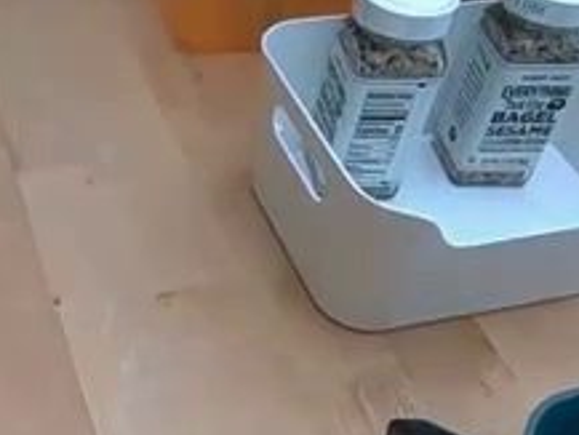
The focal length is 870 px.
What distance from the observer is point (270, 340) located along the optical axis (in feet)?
1.295

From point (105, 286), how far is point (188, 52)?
20.5 cm

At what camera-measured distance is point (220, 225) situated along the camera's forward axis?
44.2cm

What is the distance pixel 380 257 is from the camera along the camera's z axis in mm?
373

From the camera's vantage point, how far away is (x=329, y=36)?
0.440 m

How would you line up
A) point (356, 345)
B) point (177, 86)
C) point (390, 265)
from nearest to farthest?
point (390, 265) < point (356, 345) < point (177, 86)

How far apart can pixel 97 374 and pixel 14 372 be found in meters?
0.036

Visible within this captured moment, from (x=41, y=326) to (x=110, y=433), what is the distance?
64mm

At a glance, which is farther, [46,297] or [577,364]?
[577,364]

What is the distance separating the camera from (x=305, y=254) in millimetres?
411

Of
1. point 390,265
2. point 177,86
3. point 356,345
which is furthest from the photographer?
point 177,86

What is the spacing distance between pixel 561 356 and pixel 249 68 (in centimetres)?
24.7

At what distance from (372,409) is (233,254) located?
0.335 feet

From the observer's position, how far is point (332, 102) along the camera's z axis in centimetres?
43.8

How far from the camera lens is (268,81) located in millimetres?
416

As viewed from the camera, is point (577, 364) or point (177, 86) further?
point (177, 86)

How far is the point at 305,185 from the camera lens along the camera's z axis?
0.395m

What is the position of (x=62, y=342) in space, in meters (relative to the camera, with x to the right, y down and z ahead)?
(-0.099, 0.055, 0.368)

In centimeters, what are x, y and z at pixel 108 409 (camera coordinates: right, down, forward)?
(-7.5, 8.0, 34.9)

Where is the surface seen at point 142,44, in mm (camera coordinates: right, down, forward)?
(-93, -108, 548)

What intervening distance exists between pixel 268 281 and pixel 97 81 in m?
0.177

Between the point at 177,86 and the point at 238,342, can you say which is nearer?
the point at 238,342

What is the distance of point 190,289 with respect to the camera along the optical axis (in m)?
0.408
